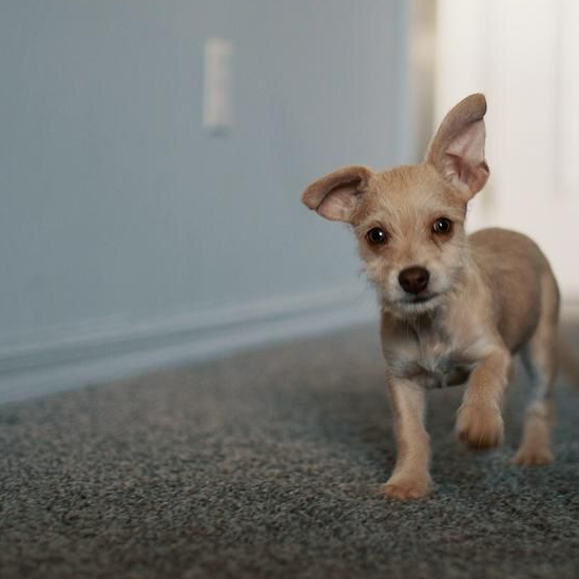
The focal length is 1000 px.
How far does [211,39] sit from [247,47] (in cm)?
17

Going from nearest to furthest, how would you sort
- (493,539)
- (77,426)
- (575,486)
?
1. (493,539)
2. (575,486)
3. (77,426)

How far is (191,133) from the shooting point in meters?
2.40

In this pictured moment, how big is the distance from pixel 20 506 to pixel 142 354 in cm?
108

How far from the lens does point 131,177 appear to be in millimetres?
2189

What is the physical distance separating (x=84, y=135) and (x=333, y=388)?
0.73 meters

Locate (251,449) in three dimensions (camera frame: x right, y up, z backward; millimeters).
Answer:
(-58, -245, -1521)

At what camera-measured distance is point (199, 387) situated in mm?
2062

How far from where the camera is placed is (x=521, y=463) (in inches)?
56.3

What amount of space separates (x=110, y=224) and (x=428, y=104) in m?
2.57

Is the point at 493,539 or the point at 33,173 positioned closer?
the point at 493,539

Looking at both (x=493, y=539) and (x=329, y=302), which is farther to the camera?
(x=329, y=302)

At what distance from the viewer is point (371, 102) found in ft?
10.9

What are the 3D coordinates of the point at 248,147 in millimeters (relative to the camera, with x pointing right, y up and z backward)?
(-108, 375, -2643)

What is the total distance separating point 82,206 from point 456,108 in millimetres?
972

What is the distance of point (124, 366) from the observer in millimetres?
2192

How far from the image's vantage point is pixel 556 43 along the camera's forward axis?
3.76m

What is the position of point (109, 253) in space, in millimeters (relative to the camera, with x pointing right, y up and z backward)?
(-383, 76, -2130)

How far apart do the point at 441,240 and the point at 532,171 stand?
2.64 meters

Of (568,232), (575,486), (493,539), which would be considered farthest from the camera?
(568,232)

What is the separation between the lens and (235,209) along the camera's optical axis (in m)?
2.61

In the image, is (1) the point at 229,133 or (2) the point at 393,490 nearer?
(2) the point at 393,490

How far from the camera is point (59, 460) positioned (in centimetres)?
144
